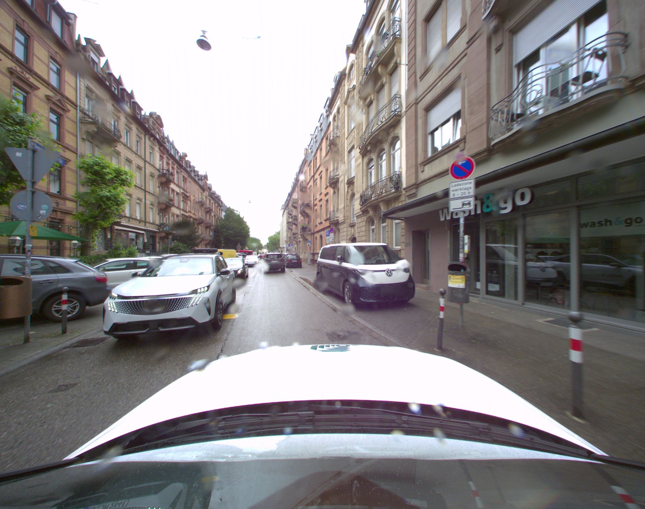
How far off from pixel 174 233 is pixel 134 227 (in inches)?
320

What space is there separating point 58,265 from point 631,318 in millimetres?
12286

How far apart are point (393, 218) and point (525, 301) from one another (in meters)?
5.59

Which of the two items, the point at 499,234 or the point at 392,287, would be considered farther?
the point at 499,234

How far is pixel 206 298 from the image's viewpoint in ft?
15.1

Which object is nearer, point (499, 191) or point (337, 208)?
point (499, 191)

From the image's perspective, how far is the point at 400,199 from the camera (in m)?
11.3

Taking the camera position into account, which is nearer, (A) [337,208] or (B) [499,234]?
(B) [499,234]

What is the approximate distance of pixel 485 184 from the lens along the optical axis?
5.55 meters

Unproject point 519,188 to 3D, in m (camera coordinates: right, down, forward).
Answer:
(4.68, -1.54, 5.86)

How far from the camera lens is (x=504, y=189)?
6058mm

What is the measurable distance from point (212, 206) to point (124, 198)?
5262 cm

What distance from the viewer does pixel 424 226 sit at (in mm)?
9344

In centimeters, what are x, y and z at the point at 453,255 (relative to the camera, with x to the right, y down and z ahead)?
(425, 9, 810)

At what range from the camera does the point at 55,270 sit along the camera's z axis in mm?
5851

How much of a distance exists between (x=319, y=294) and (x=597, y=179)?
7.87 meters

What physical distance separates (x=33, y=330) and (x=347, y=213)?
54.7 ft

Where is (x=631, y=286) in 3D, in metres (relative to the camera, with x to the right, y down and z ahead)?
(5.14, 0.56, 4.08)

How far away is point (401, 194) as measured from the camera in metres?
11.2

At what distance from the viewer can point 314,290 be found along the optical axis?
33.3ft

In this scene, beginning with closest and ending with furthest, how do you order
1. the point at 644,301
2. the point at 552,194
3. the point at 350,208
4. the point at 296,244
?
the point at 644,301 < the point at 552,194 < the point at 350,208 < the point at 296,244

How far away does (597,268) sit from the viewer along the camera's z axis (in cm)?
823

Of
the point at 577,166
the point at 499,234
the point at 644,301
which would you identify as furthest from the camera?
the point at 499,234
